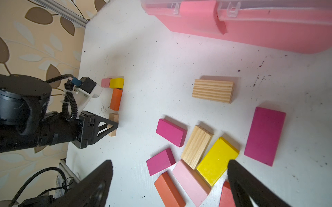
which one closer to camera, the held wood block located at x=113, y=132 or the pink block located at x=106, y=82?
The held wood block
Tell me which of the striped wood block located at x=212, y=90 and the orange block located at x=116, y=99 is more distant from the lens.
The orange block
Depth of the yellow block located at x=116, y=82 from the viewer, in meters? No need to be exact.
0.35 m
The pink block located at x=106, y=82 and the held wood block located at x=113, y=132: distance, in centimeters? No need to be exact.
16 cm
